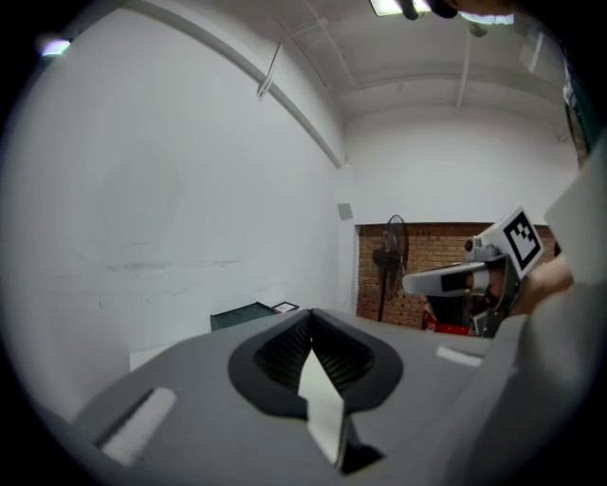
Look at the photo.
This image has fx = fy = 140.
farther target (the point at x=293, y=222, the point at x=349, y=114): the point at x=349, y=114
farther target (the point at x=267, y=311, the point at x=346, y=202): the point at x=346, y=202
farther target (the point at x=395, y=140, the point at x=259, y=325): the point at x=395, y=140
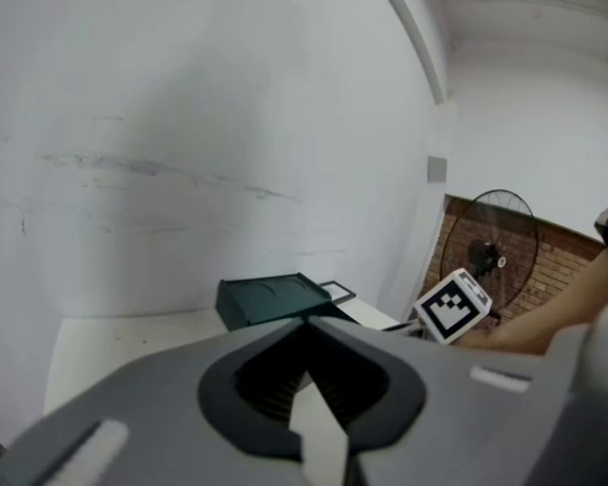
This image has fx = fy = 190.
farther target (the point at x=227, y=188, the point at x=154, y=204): the point at x=227, y=188
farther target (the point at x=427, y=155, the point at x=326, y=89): the point at x=427, y=155
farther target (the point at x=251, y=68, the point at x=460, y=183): the point at x=460, y=183
